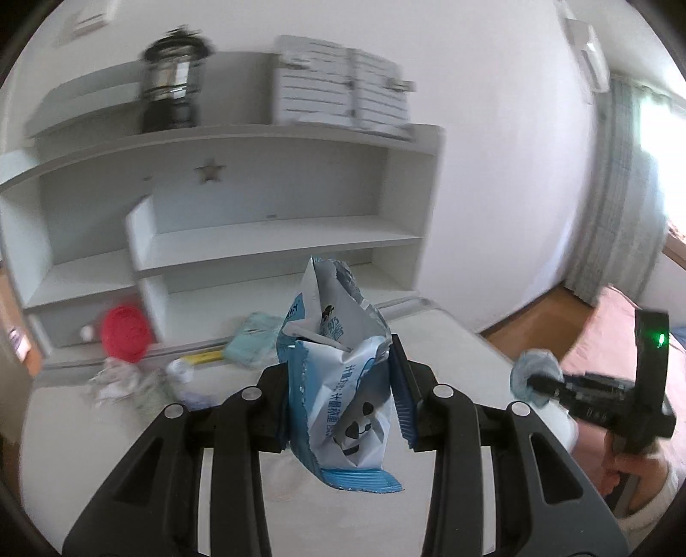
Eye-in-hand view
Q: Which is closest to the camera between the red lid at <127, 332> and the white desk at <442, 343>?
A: the red lid
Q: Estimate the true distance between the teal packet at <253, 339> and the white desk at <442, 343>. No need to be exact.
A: 299 millimeters
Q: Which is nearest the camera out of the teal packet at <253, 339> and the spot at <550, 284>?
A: the teal packet at <253, 339>
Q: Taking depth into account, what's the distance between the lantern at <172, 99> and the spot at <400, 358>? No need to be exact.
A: 380 millimeters
